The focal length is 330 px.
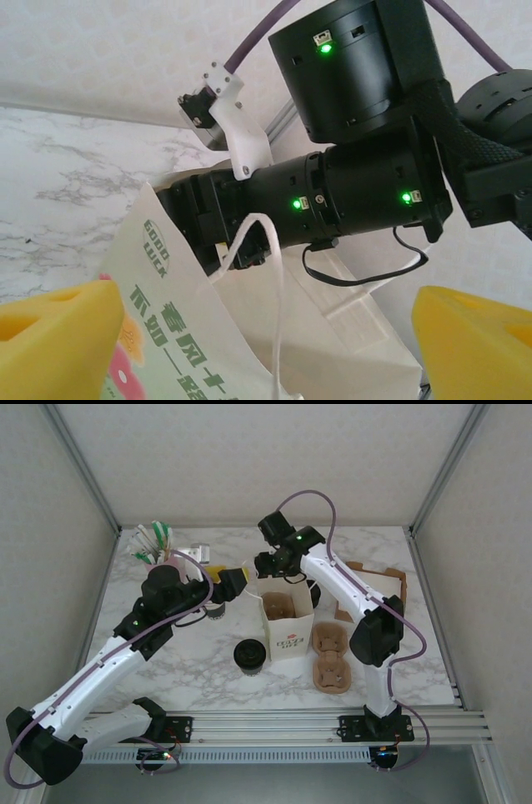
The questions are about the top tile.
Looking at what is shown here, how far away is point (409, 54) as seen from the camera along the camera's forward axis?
0.458 feet

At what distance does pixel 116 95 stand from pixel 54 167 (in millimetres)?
195

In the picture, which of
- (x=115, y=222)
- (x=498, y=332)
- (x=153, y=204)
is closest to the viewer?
(x=498, y=332)

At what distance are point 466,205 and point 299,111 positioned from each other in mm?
91

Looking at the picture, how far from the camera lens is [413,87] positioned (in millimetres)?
145

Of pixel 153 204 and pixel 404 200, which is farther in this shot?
pixel 153 204

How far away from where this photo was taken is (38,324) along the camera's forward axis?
2.68 inches

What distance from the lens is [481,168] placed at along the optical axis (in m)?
0.138

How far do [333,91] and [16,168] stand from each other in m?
0.463

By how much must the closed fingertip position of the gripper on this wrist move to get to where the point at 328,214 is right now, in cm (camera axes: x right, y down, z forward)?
(3.5, -2.1, 8.9)

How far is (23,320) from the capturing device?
0.233 feet

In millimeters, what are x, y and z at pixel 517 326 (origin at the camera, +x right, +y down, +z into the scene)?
(55, 28, 70)

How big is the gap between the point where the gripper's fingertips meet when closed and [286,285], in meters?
0.236

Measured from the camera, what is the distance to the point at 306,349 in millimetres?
337

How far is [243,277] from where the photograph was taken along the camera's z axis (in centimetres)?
34.0

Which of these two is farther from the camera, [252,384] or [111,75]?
[111,75]

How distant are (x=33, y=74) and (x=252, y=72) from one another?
1.339 ft

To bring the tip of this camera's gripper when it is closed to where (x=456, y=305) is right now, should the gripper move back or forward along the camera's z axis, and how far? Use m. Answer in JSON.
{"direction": "back", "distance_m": 0.018}

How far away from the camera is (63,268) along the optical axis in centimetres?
39.0

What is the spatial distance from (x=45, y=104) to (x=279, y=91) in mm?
503

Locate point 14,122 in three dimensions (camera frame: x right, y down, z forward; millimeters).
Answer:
(-369, -111, 473)

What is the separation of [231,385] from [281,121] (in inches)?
31.39

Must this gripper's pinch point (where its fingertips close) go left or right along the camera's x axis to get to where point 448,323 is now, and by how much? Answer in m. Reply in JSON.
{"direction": "right", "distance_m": 0.043}

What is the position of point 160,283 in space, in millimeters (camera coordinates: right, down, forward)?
(-64, 51, 197)

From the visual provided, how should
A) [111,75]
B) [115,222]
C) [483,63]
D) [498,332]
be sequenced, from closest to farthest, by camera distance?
[498,332]
[115,222]
[111,75]
[483,63]

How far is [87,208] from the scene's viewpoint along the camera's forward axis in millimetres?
459

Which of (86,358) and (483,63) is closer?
(86,358)
